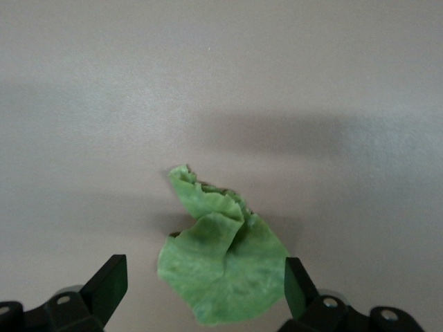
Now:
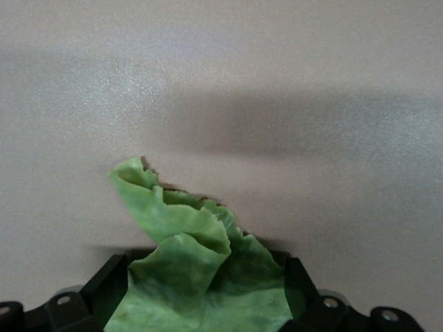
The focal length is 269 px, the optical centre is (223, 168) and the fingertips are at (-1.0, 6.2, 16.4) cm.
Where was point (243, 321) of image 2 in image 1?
[252, 272]
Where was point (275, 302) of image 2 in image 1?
[273, 259]
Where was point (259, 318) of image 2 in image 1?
[263, 269]
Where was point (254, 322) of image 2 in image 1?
[259, 272]
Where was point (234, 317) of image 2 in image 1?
[246, 269]
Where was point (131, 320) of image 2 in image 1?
[179, 271]
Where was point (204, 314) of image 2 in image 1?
[226, 266]
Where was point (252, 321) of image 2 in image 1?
[258, 272]
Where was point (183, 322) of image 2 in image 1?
[212, 272]
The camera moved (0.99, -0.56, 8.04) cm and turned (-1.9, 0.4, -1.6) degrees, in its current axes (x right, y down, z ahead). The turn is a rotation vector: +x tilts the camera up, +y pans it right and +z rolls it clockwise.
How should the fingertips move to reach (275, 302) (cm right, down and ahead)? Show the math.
Match in image 1: (273, 259)
Lens distortion: small
Without the rotation = (273, 259) rotated by (1.9, -0.4, 1.6) degrees = (268, 250)
Disparity in y = 250 − 302 = -52 px
Pixels from centre = 250 − 168 = 82 px
Depth = (focal length × move down − pixels from centre × move ahead) / disparity = (269 × (-0.56) − 82 × 8.04) / (-52) = (-150.64 − 659.28) / (-52) = -809.92 / (-52) = 15.6 cm
Right of the camera = (x − centre x) × depth / focal length = (275 − 223) × 15.6 / 269 = 3.0 cm
Down from the camera = (y − centre y) × depth / focal length = (302 − 168) × 15.6 / 269 = 7.8 cm
Offset = (right, down, depth) − fingertips = (3.0, 7.8, 15.6) − (-1.0, 6.2, 16.4) = (4.0, 1.6, -0.8) cm
Between the fingers? maybe
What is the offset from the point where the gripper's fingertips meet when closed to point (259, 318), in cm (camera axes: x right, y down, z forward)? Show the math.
Match in image 1: (263, 269)
Lens distortion: small
Without the rotation = (263, 269) rotated by (1.9, -0.4, 1.6) degrees = (258, 260)
Disparity in y = 260 − 318 = -58 px
Pixels from centre = 260 − 168 = 92 px
Depth = (focal length × move down − pixels from centre × move ahead) / disparity = (269 × (-0.56) − 92 × 8.04) / (-58) = (-150.64 − 739.68) / (-58) = -890.32 / (-58) = 15.4 cm
Right of the camera = (x − centre x) × depth / focal length = (259 − 223) × 15.4 / 269 = 2.1 cm
Down from the camera = (y − centre y) × depth / focal length = (318 − 168) × 15.4 / 269 = 8.6 cm
Offset = (right, down, depth) − fingertips = (2.1, 8.6, 15.4) − (-1.0, 6.2, 16.4) = (3.1, 2.4, -1.0) cm
Between the fingers? no
